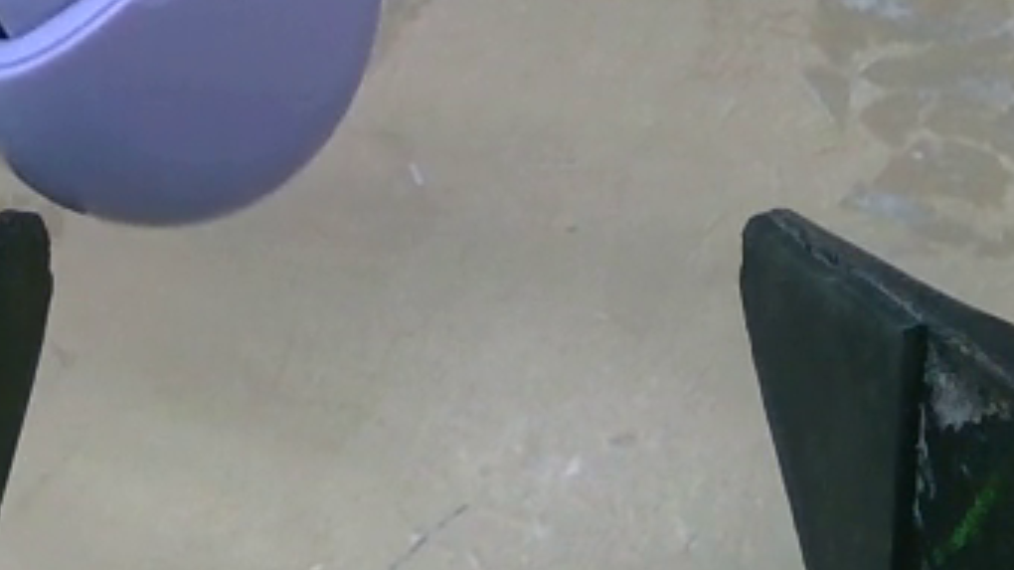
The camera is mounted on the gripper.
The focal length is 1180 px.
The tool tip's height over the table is 140mm.
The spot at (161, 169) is 181mm above the table.
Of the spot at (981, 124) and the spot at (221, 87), the spot at (221, 87) is higher.
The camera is 254mm above the table.
